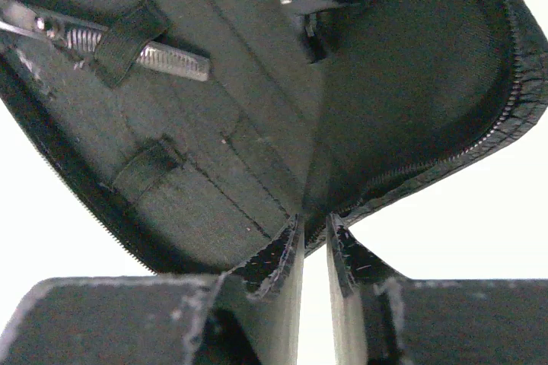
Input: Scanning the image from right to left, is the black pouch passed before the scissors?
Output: yes
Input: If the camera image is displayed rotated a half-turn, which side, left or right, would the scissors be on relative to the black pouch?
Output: right
